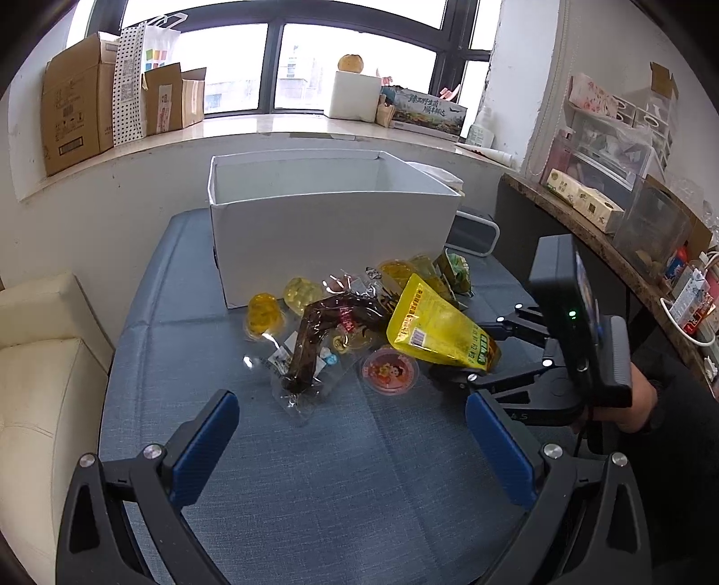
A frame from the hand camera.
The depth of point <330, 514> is 15.4 cm.
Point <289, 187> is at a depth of 40.5 cm.
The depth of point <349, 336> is 24.0 cm.
